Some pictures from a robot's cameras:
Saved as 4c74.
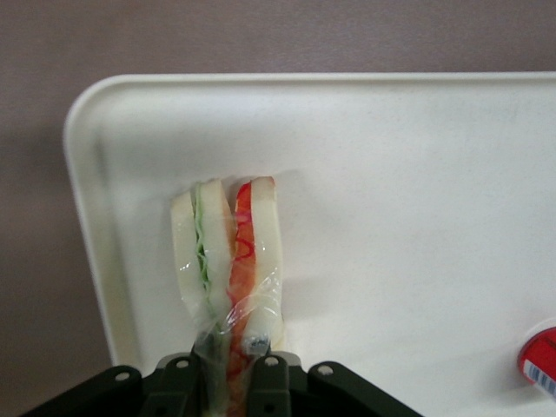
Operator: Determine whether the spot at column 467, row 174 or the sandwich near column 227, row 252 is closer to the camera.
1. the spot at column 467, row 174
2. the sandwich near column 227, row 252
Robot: 2
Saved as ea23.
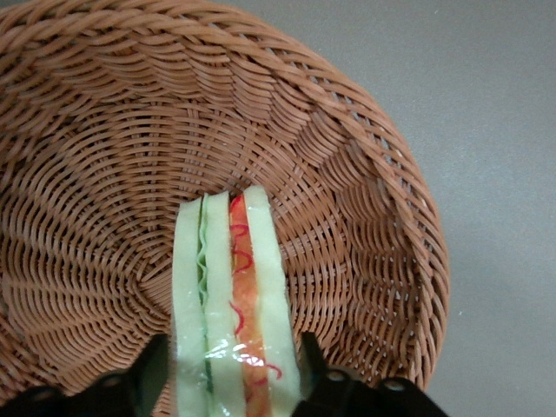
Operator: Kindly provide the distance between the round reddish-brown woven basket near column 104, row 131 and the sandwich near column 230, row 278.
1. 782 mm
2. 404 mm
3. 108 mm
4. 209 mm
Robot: 3
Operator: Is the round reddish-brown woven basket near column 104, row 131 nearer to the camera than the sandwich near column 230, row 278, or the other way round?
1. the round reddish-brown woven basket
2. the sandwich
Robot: 2
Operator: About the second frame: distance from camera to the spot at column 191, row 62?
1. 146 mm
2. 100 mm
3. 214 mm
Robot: 1
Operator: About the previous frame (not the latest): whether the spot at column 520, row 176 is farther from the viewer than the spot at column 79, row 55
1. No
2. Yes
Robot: 2
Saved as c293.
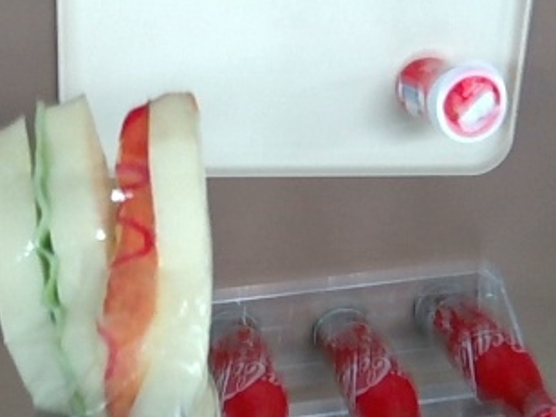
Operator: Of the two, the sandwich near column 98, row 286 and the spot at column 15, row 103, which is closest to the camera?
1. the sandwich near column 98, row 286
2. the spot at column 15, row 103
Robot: 1
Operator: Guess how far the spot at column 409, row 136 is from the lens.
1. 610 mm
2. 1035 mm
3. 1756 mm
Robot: 1
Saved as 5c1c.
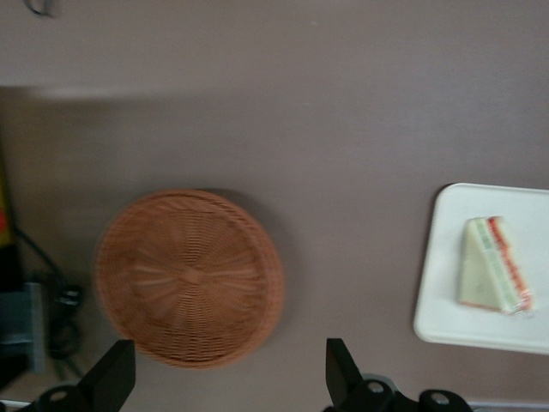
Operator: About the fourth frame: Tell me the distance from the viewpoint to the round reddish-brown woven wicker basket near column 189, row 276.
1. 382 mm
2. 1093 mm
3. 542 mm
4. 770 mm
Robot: 3
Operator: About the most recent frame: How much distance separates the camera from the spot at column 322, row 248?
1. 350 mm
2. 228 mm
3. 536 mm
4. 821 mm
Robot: 3
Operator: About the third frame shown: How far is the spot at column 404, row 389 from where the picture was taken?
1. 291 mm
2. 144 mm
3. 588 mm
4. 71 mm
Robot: 3
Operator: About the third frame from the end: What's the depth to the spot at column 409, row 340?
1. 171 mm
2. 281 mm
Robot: 1
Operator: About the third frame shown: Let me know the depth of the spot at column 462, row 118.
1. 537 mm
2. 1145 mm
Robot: 1
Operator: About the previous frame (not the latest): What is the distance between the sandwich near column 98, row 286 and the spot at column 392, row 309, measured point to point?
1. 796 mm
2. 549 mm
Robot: 2
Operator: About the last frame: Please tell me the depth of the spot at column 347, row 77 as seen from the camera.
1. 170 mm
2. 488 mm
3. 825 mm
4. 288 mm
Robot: 2
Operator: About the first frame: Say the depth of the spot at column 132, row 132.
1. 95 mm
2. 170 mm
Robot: 2
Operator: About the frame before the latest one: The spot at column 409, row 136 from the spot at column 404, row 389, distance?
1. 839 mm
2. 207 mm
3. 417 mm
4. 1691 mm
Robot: 2
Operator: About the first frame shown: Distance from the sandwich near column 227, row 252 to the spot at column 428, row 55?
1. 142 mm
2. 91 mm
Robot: 1
